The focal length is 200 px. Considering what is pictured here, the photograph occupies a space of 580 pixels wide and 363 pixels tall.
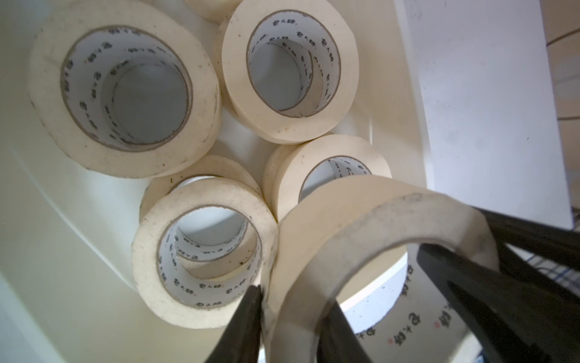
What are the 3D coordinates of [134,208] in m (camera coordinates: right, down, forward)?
(-0.161, 0.027, 0.210)

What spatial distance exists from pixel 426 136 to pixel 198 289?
24.9 centimetres

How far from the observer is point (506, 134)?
32.0cm

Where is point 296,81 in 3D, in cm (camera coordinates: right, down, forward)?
(0.9, -10.8, 23.6)

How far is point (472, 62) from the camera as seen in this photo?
0.291 metres

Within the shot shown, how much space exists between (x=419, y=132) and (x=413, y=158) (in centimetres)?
2.5

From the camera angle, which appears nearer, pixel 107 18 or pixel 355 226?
pixel 355 226

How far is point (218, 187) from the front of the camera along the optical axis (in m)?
0.158

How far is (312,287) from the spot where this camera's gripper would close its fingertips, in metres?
0.034

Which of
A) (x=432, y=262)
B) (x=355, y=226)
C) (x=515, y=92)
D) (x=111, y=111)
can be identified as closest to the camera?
(x=355, y=226)

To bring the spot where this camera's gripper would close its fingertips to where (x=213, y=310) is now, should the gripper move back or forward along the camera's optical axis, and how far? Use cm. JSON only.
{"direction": "forward", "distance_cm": 7.0}

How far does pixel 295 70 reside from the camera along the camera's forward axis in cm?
23.4

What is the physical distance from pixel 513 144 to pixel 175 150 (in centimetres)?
48.1

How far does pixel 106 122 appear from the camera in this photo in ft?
0.558

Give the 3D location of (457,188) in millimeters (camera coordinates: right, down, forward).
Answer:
(255, 10, 306)

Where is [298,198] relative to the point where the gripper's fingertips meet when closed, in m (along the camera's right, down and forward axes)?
(0.008, -0.036, 0.079)

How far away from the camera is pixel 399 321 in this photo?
126 mm

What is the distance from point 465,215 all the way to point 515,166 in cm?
39.2

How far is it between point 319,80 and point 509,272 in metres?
0.185

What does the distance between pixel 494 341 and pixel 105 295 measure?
0.851 ft

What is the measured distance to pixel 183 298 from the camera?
16.4 centimetres

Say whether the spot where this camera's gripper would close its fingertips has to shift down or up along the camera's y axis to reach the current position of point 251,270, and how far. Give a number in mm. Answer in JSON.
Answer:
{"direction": "down", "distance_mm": 27}

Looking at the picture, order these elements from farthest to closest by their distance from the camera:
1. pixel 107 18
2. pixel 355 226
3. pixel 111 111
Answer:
pixel 111 111 > pixel 107 18 > pixel 355 226

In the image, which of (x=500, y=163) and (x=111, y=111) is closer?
(x=111, y=111)

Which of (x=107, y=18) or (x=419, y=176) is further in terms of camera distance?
(x=419, y=176)

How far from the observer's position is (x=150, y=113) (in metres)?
0.206

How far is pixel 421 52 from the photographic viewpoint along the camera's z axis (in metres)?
0.271
